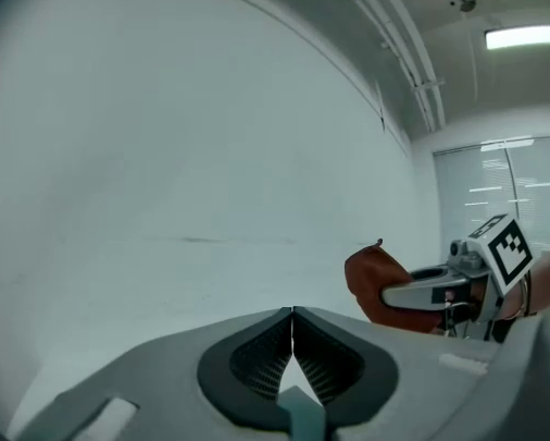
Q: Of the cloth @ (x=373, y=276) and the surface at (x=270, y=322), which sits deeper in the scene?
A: The more distant is the cloth @ (x=373, y=276).
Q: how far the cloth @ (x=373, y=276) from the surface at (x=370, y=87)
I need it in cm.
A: Around 179.2 centimeters, point to point.
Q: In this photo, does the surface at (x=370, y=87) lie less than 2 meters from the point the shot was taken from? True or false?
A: true
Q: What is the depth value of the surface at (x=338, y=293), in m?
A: About 0.626 meters.
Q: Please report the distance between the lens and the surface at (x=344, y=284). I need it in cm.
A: Around 65.2 centimeters.
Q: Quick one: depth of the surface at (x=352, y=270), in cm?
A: About 19.7 centimeters.
